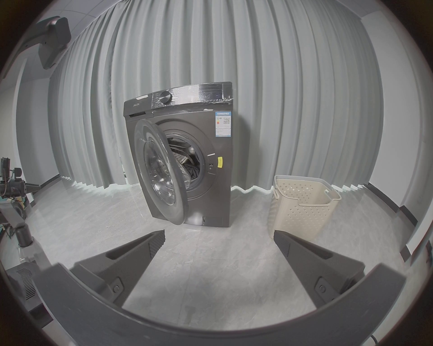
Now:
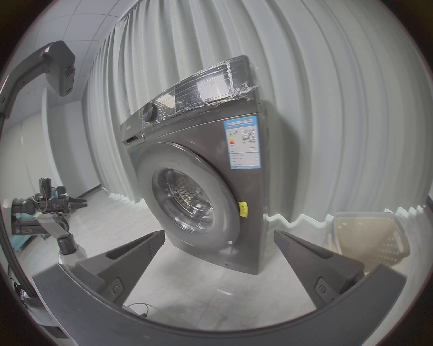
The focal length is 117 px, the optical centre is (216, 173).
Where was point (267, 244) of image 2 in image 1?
[231, 208]
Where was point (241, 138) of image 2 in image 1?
[222, 121]
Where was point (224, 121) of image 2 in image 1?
[215, 111]
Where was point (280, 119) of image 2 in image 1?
[241, 118]
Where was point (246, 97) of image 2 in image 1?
[228, 102]
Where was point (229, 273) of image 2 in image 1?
[206, 230]
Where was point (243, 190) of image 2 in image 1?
[220, 148]
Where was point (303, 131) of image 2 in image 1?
[256, 127]
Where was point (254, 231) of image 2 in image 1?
[225, 177]
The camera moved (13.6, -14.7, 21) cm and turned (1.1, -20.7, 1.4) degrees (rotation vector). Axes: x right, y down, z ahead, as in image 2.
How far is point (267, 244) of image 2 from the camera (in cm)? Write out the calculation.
In image 1: (231, 208)
Lens distortion: too large to triangulate
Depth by eye ~ 63.8 cm
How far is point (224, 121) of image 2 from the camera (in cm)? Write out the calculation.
In image 1: (215, 111)
Lens distortion: small
With the camera's turn undone = (215, 111) rotated by (-1.1, 20.7, -1.4) degrees = (257, 110)
Shift in x = 257 - 224 = 33 px
Pixels from centre = 257 - 216 = 41 px
Depth = (focal length * move right - pixels from centre * move ahead) / shift = (117 * 13.6 - 41 * 21) / 33 = (1591.2 - 861) / 33 = 730.2 / 33 = 22.1 cm
